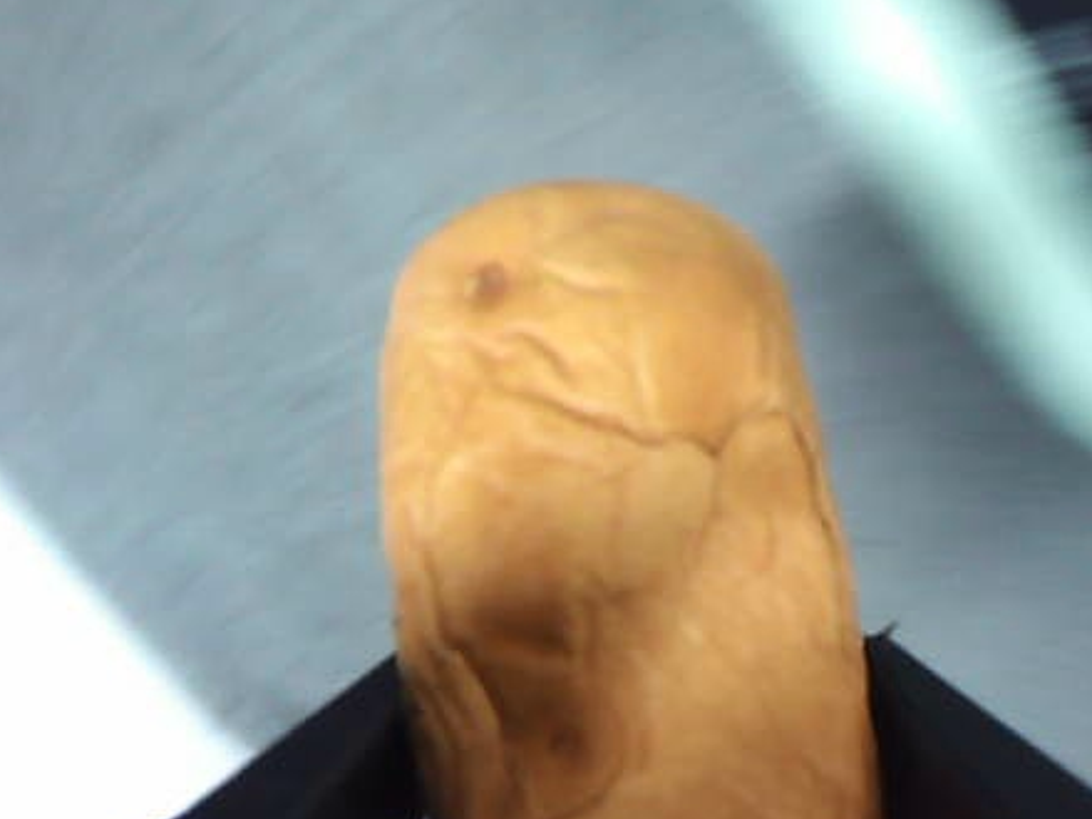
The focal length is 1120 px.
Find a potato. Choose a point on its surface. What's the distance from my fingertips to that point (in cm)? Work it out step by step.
Where the fingertips would meet: pixel (652, 677), depth: about 12.3 cm
Potato: pixel (626, 614), depth: about 9.9 cm
Ahead = object depth - fingertip depth = 9.9 - 12.3 = -2.4 cm
Right of the fingertips: about -0.2 cm
Down from the fingertips: about -1.1 cm
Straight-line distance = sqrt(ahead^2 + right^2 + down^2) = sqrt((-2.4)^2 + (-0.2)^2 + (-1.1)^2) = 2.6 cm
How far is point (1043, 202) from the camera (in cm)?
20.1
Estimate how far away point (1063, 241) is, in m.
0.202
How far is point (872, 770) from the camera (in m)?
0.106
